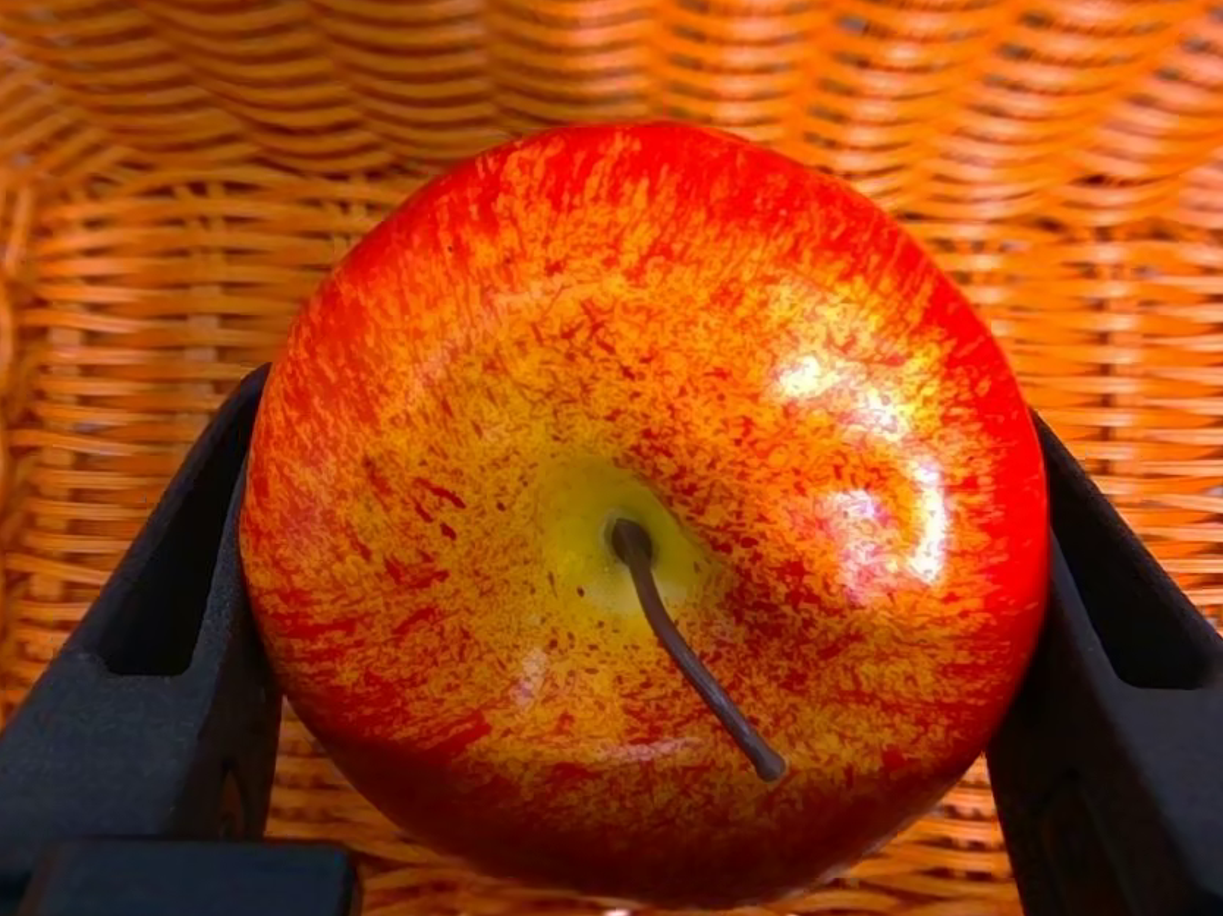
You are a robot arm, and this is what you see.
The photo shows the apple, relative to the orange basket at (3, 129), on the right.
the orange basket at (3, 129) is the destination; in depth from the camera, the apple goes farther
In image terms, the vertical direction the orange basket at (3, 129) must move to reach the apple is down.
